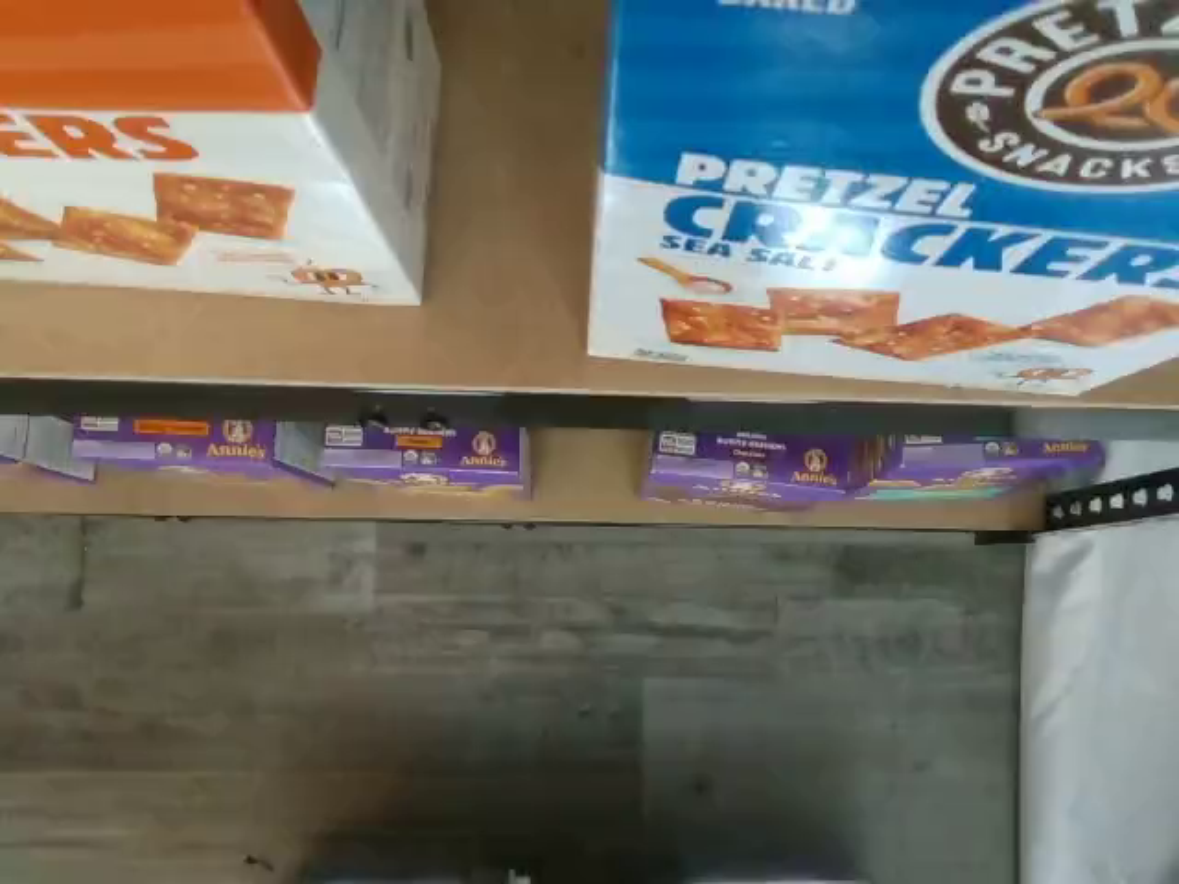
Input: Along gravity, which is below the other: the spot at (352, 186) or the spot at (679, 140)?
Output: The spot at (352, 186) is lower.
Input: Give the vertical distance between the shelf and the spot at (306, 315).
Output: It's 0.0 in up.
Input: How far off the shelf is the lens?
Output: It's 12.3 in up.
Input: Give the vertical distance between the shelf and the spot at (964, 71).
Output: It's 6.7 in up.
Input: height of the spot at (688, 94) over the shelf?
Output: It's 6.4 in up.
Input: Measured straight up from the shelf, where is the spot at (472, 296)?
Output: It's 0.0 in up.
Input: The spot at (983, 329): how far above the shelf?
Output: It's 2.3 in up.
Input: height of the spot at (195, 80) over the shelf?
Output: Its height is 5.6 in.
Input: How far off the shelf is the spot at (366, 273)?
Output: It's 1.3 in up.
